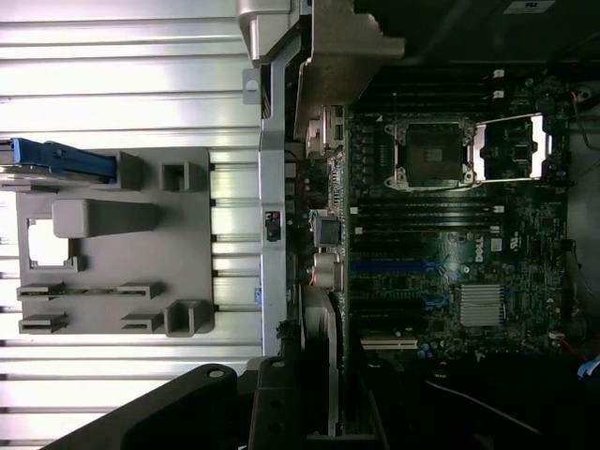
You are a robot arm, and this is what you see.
Checking: how far is the small finned heatsink near (482, 305) from my camera right now, in mm? Roughly is fine. Say it as you would aloud.
three hundred eighty-six millimetres
The pale metal strip near (333, 375) vs the surface at (459, 320): is the first one farther from the camera?
no
I'd like the distance from the camera to the surface at (291, 159). Use mm. Roughly is fine. Say it as you would aloud.
three hundred fifty-eight millimetres
which one closer to camera, the surface at (132, 73) or the surface at (202, 381)?
the surface at (202, 381)
Is the surface at (580, 116) less than 800 millimetres from the camera?
yes
